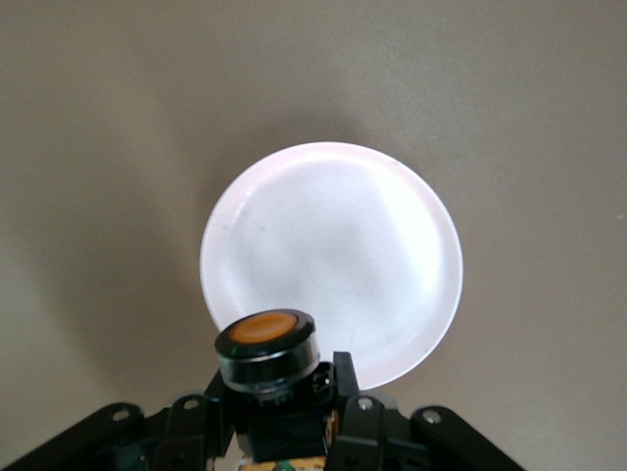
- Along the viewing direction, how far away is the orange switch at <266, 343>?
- 12.6 cm.
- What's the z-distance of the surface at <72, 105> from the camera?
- 28.1 cm.
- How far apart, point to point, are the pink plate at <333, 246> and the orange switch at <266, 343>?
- 15.6 cm.
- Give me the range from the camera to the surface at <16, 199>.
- 30.2 cm.
